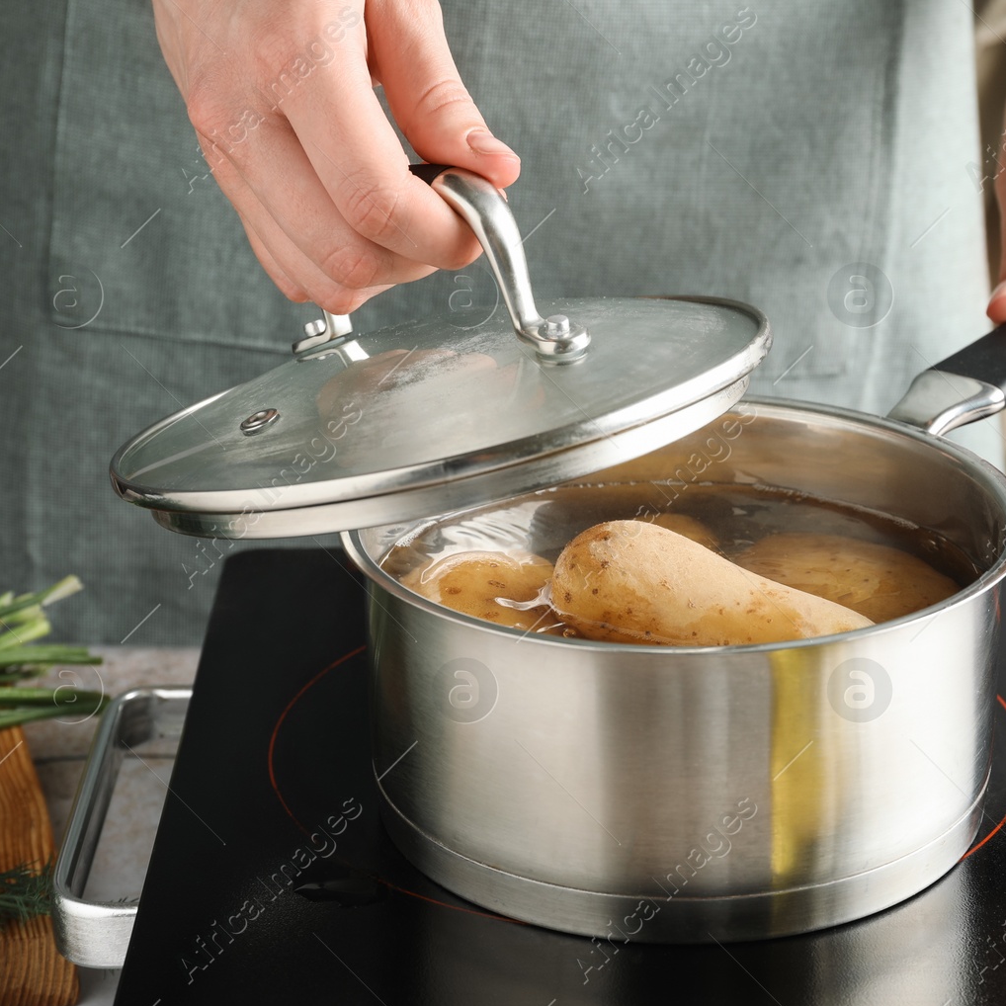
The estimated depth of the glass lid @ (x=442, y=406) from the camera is 52.8 centimeters.
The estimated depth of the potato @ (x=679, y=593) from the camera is 56.8 centimeters.
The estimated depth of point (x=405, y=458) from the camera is 50.3 centimeters.
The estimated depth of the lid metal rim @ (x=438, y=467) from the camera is 49.7 centimeters.
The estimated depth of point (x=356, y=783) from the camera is 60.6 centimeters.
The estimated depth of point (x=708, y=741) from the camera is 50.9 centimeters.
